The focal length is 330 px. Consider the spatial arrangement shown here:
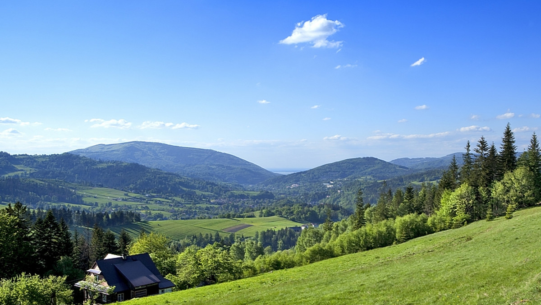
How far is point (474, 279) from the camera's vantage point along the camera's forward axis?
78.1 feet

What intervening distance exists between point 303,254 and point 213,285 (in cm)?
2819

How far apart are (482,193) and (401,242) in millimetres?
21914

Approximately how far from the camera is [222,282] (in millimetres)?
55000

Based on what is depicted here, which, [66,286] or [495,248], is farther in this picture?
[66,286]

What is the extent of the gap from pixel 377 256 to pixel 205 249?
2982cm

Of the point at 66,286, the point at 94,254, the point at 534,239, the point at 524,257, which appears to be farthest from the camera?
the point at 94,254

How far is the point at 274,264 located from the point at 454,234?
33013 mm

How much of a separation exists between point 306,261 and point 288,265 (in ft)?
12.8

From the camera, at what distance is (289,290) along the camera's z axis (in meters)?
31.9

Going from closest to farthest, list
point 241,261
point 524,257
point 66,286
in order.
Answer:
point 524,257 < point 66,286 < point 241,261

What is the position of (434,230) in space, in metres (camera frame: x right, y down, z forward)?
(36.75, 17.49, 73.88)

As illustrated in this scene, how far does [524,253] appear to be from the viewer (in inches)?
1123

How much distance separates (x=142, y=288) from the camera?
54.2m

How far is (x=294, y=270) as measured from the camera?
175 feet

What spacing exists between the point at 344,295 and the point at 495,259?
14404 mm

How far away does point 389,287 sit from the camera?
86.5 ft

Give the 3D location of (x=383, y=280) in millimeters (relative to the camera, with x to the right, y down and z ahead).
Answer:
(10042, 11405, 29375)

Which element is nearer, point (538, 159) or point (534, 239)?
point (534, 239)

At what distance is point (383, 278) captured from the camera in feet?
101

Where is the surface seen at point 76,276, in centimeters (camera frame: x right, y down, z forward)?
(-3738, 2392, 6362)

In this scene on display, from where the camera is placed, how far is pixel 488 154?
79.2m

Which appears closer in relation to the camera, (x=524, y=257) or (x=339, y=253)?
(x=524, y=257)
